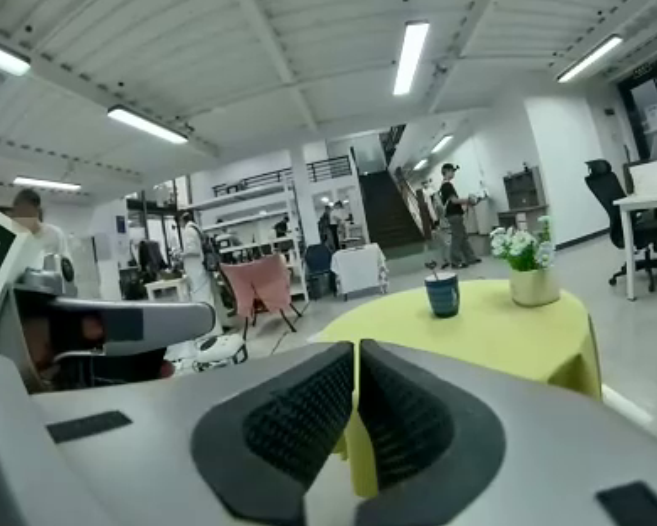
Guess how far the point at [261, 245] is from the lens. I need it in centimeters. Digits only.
415.7
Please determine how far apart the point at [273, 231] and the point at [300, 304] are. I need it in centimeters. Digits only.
130.7
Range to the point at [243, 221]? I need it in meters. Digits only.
4.257
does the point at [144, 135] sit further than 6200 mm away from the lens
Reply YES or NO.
NO
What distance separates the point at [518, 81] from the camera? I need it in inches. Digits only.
110.3
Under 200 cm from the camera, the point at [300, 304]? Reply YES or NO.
NO
